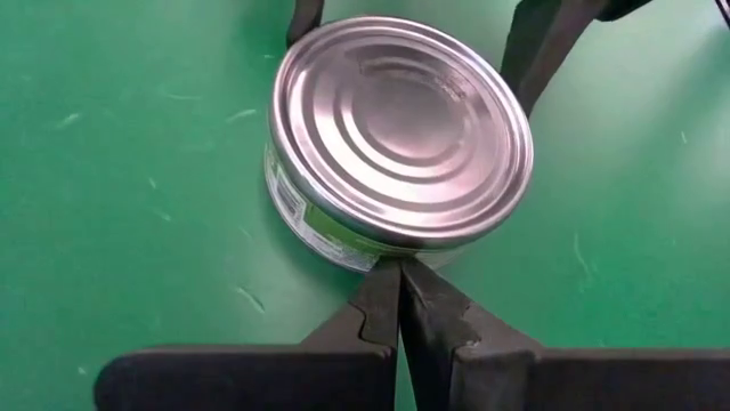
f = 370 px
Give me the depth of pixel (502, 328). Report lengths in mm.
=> It's about 63 mm away.
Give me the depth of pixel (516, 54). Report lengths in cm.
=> The camera is 14.8 cm from pixel (516, 54).
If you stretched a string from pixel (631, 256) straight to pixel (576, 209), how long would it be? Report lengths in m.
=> 0.030 m
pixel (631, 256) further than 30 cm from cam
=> no
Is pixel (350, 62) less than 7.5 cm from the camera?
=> no
